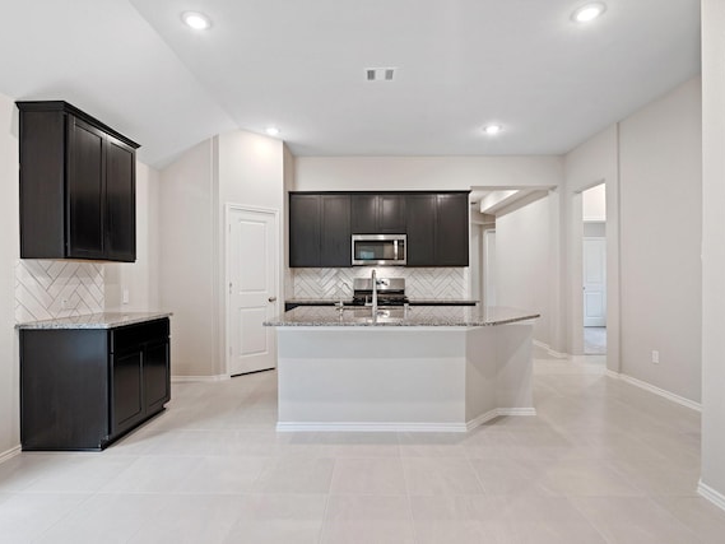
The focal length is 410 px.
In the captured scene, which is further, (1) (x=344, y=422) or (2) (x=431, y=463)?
(1) (x=344, y=422)

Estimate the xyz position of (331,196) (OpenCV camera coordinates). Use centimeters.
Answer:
(-44, -108, 589)

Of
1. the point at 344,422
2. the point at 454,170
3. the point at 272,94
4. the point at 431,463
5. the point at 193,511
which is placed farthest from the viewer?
the point at 454,170

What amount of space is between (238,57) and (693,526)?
409cm

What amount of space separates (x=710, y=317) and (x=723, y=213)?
0.55 meters

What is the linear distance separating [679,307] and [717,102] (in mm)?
2361

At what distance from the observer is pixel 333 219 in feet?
19.3

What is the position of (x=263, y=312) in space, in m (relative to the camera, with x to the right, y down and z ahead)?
(-1.24, 0.51, 5.14)

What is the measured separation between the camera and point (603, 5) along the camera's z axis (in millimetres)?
2613

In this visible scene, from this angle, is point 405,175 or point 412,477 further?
point 405,175

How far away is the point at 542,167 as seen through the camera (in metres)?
5.92

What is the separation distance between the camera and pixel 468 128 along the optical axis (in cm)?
481

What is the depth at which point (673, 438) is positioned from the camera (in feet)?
9.87

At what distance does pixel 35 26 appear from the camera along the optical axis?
2.43m

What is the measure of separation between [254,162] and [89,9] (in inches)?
101

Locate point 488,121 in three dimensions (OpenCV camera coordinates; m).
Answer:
(1.41, -1.69, 4.61)

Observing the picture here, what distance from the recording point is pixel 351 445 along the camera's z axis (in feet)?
9.57

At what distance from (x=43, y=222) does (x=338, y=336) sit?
2.22 metres

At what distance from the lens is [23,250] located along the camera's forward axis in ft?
9.34

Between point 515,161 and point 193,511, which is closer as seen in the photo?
point 193,511

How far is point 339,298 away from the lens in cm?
598

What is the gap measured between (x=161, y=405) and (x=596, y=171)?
5444 mm

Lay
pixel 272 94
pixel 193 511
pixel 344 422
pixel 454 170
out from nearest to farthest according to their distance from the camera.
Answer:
1. pixel 193 511
2. pixel 344 422
3. pixel 272 94
4. pixel 454 170
